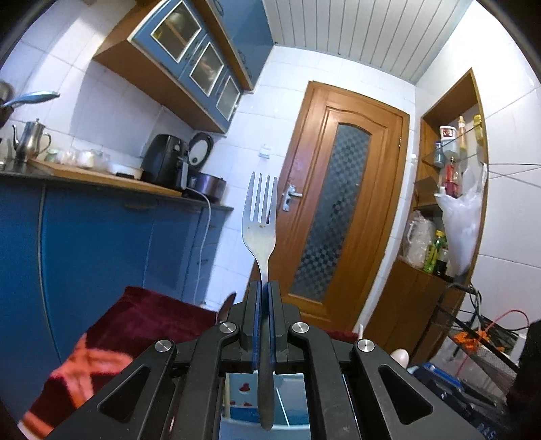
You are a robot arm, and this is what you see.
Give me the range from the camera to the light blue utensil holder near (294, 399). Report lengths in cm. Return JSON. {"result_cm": 15.7}
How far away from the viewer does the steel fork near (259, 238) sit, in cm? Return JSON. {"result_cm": 13.8}
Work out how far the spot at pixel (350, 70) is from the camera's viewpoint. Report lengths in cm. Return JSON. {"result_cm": 126.8}
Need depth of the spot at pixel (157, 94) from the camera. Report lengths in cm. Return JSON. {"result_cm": 88.0}
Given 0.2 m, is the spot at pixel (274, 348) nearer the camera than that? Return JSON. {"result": true}
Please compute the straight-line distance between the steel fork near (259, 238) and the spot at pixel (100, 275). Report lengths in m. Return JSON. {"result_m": 0.648}
